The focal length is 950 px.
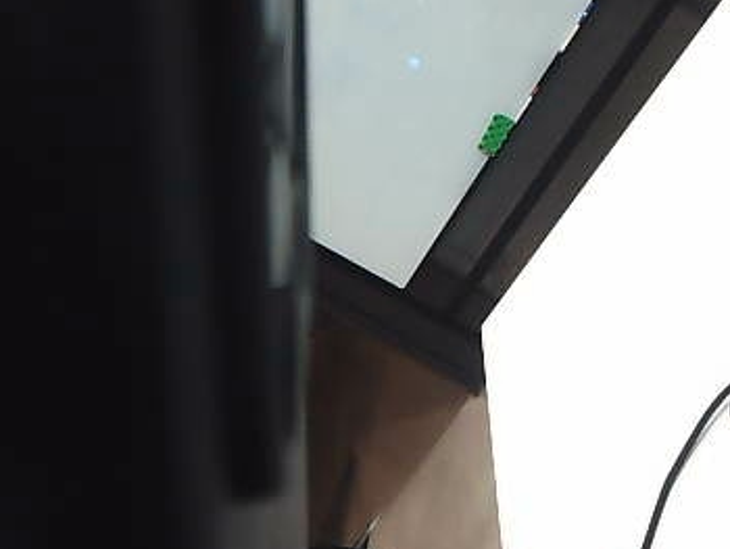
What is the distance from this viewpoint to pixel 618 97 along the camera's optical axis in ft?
7.987

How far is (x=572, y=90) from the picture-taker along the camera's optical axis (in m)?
2.427

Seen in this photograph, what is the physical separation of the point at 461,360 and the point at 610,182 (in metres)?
1.946

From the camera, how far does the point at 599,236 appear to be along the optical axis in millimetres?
686

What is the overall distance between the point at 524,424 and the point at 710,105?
243 mm

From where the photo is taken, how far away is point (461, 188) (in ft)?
7.976

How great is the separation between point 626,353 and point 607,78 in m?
2.008

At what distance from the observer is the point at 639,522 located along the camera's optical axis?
1.488 ft

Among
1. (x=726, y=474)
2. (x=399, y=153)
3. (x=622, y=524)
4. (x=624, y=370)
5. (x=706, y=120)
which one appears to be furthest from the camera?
(x=399, y=153)

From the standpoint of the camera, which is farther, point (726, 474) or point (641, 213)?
point (641, 213)

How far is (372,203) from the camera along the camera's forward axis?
7.964ft

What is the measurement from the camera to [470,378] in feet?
8.697

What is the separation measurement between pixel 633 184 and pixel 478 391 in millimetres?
1973

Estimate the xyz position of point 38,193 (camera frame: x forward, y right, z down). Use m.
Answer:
(0.056, -0.019, -0.005)

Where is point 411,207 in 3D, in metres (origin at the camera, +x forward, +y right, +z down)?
(2.438, 0.121, -0.172)

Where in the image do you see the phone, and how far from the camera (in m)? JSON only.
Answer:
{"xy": [84, 270], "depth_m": 0.058}

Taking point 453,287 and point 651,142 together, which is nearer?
point 651,142

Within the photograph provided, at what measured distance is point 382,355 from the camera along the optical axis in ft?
9.084
